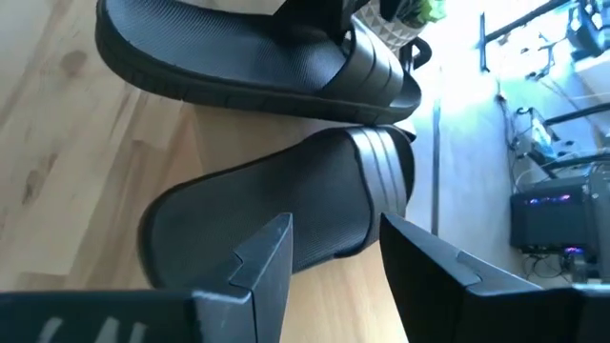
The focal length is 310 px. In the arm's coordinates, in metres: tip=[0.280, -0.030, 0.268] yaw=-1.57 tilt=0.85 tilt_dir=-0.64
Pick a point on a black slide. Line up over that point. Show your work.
Black slide: at (337, 180)
Spot straight below the gripper: (174, 249)
Offset right in the picture ≈ 0.067 m
Offset up in the picture ≈ 0.044 m
Picture right, in the arm's axes = (cos(yaw), sin(yaw)) = (cos(-1.57), sin(-1.57)) = (0.001, -1.000)
Picture up, in the arm's axes = (-sin(yaw), cos(yaw)) = (1.000, 0.001)
Move = offset right × picture right + offset up × picture up = 0.067 × (0.001, -1.000) + 0.044 × (1.000, 0.001) = (0.044, -0.067) m
New position = tip + move = (0.280, -0.030) + (0.044, -0.067) = (0.324, -0.097) m
Distance to move = √(0.044² + (-0.067)²) = 0.080 m
Lined up to begin with (within 0.02 m)? 0.080 ≥ 0.02, so no
